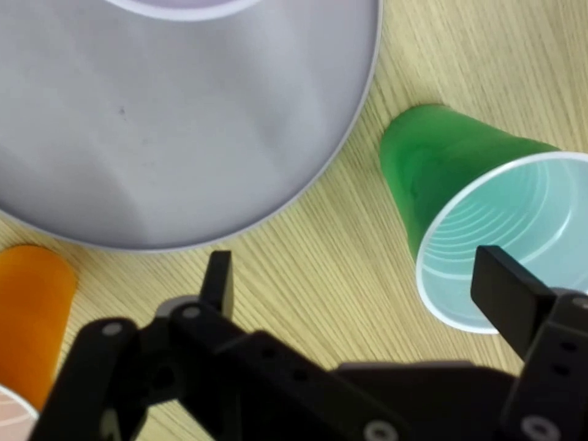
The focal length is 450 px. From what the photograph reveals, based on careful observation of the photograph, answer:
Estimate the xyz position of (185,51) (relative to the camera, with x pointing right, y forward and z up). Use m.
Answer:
(-0.060, 0.244, 0.093)

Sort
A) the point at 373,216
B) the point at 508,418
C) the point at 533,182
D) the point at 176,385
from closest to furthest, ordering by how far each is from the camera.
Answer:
the point at 508,418 < the point at 176,385 < the point at 533,182 < the point at 373,216

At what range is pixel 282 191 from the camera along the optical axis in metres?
0.293

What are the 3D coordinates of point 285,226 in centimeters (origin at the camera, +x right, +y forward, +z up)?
(-0.6, 31.4, -0.4)

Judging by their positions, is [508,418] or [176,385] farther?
[176,385]

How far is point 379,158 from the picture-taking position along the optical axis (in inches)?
11.61

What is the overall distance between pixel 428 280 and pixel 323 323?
164mm

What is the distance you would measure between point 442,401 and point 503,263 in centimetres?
7.2

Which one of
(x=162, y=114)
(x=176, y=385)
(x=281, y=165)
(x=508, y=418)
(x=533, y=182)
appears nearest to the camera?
(x=508, y=418)

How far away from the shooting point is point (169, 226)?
0.293 meters

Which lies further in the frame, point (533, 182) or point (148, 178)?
point (148, 178)

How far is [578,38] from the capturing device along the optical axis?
0.269 meters

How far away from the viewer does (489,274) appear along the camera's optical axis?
0.506 feet

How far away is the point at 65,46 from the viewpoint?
0.235 meters

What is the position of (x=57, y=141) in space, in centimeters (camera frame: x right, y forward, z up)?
(-13.9, 25.7, 4.6)

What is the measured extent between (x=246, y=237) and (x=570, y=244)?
0.189 m

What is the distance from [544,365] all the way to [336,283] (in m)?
0.254

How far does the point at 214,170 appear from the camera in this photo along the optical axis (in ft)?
0.919

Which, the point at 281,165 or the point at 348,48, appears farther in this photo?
the point at 281,165

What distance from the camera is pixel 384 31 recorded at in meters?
0.254

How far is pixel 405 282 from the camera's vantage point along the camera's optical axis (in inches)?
13.83

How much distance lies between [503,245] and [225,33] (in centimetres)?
19.0

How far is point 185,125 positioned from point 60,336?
0.146m
